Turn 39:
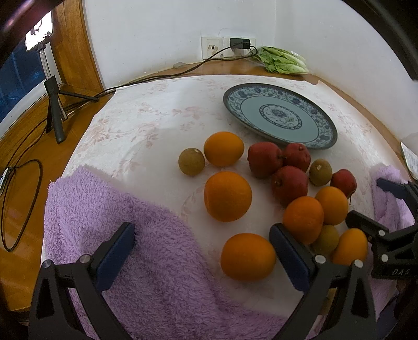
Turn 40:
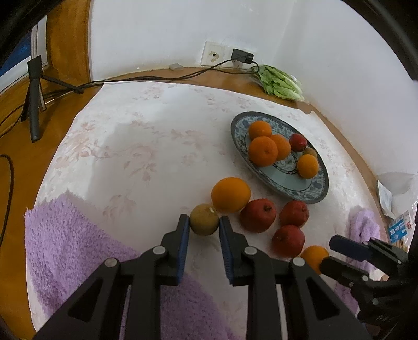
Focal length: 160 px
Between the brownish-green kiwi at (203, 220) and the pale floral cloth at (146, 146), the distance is 112 millimeters.
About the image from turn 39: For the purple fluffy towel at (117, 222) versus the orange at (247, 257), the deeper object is the purple fluffy towel.
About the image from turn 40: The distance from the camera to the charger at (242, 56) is 391 millimeters.
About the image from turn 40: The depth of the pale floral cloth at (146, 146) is 174 millimeters.
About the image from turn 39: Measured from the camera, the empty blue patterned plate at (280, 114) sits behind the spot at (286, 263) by 127 millimeters.
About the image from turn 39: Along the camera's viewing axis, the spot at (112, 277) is 65 millimeters out.
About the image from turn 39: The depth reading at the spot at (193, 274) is 82 millimeters.
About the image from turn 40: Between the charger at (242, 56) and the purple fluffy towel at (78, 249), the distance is 579 millimeters.
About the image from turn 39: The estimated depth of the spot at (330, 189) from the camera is 101 millimeters.
